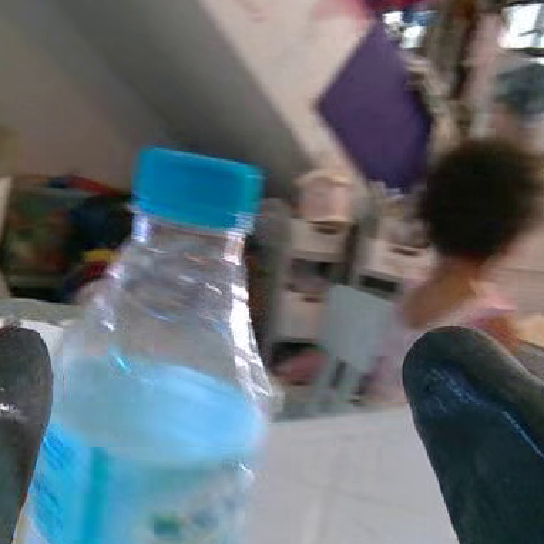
> how wide the blue cap is? (Unit: centimetres) Format: JSON
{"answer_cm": 1.7}
> Could you work out the distance between the blue-capped bottle at (144,474) and the blue cap at (191,190)? (Unit: centimetres) Format: JSON
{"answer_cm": 7.1}
> Okay, and how long is the blue cap? (Unit: centimetres) Format: JSON
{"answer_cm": 3.3}
> For this image, determine the depth of the blue-capped bottle. (Unit: centimetres) Format: JSON
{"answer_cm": 13.7}
> Checking: how far is the blue cap from my camera right now? (Unit: centimetres) Format: JSON
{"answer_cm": 14.6}
